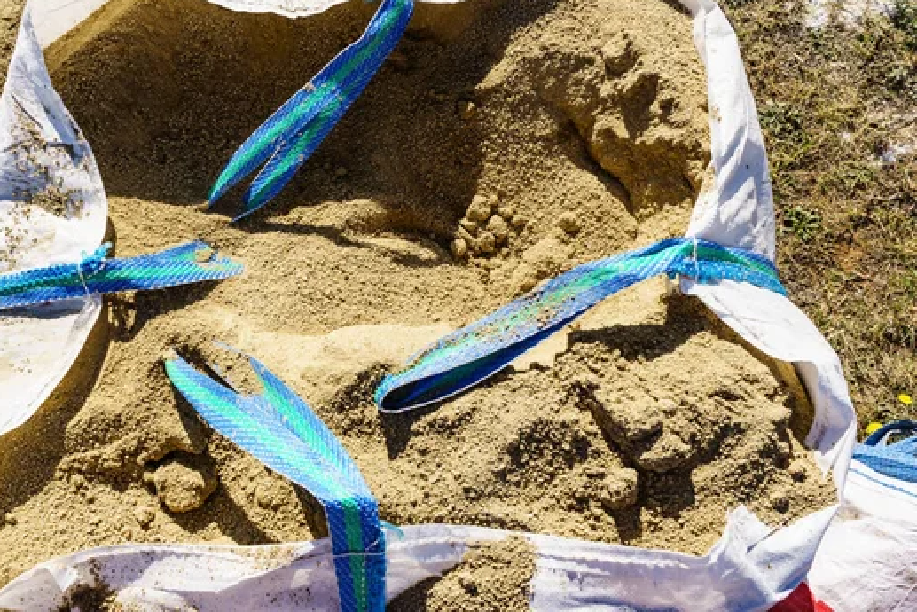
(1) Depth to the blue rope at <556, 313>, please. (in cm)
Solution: 140.8 cm
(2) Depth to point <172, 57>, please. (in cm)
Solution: 166.0 cm
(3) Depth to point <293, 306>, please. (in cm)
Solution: 152.1 cm
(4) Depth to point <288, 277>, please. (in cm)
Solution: 154.3 cm
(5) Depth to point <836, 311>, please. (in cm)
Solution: 194.6 cm
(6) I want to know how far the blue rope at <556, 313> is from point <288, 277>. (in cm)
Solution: 30.3 cm
